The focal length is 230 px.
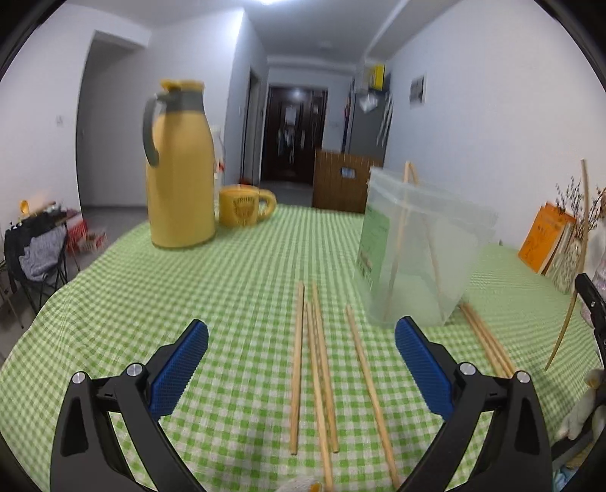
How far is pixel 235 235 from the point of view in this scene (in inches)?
18.74

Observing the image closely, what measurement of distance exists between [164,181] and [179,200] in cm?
4.3

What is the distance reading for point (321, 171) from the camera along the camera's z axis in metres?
1.242

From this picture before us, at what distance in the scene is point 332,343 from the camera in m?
0.250

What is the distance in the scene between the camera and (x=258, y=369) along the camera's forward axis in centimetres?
20.8

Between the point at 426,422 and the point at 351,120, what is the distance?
3.142 m

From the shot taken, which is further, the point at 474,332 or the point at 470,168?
the point at 470,168

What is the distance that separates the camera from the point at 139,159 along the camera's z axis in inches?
91.66

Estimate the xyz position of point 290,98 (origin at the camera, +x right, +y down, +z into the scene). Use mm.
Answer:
(-207, -3134, 3877)

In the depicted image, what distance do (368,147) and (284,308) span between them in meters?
3.016

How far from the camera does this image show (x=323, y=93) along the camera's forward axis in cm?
380.1

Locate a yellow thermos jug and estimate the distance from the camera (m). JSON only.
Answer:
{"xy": [179, 166], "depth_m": 0.332}

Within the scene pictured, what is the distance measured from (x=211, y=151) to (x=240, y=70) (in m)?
2.866

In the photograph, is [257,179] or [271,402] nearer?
[271,402]

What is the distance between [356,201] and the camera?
4.202ft

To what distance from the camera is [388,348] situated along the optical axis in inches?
9.69

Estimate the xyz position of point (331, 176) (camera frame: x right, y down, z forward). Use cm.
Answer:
(17.3, -44.7, 124.8)
